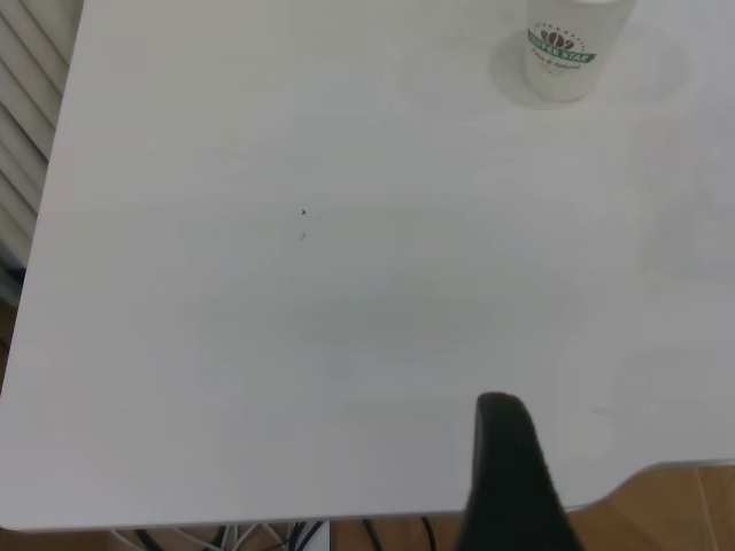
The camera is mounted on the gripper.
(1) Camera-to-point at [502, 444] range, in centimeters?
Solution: About 10.6 centimetres.
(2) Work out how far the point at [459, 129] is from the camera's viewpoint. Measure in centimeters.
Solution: About 58.8 centimetres.
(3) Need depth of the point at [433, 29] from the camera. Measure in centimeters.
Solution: About 63.5 centimetres.
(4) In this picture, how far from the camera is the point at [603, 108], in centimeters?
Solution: About 58.7 centimetres.
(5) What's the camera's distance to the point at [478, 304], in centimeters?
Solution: About 51.9 centimetres.
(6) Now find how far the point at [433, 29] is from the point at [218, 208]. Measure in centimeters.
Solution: About 25.4 centimetres.
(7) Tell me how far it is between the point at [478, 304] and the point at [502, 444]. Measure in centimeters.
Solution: About 41.8 centimetres.
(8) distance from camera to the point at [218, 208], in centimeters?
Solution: About 56.9 centimetres.
